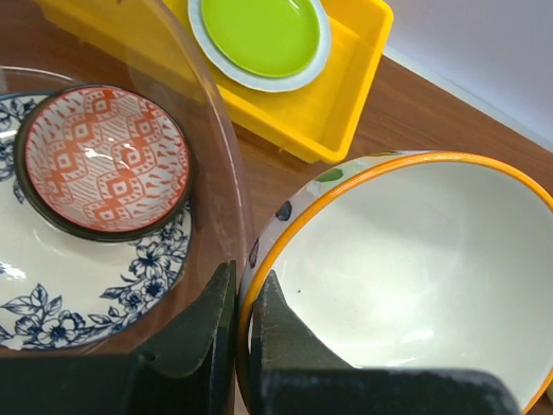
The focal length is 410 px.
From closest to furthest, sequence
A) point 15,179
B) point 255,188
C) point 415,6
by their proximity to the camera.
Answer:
1. point 15,179
2. point 255,188
3. point 415,6

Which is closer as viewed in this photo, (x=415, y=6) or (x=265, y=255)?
(x=265, y=255)

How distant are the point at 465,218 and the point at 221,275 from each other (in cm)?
9.0

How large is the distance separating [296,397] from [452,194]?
0.13m

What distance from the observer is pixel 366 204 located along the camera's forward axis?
0.484 ft

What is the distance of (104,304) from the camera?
33.8 cm

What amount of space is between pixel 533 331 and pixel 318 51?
17.26 inches

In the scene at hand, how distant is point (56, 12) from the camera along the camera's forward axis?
40.7 cm

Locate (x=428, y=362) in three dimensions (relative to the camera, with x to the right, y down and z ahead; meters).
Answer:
(0.061, 0.062, 0.165)

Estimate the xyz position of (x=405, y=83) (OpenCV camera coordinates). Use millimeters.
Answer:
(192, -185, 616)

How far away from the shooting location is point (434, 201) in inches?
5.82

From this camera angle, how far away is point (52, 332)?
1.020ft

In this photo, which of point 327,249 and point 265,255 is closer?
point 265,255

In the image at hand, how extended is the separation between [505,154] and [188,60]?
564 mm

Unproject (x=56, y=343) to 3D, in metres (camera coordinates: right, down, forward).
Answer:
(-0.165, 0.102, 0.305)

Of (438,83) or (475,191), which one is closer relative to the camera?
(475,191)

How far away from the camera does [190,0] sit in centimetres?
46.2

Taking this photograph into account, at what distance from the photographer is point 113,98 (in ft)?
1.09

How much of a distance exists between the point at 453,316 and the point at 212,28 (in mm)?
419

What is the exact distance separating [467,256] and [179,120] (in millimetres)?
280

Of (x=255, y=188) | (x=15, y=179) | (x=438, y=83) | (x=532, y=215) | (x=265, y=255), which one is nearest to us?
(x=265, y=255)

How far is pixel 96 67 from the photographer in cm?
44.6

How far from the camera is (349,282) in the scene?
0.16 m
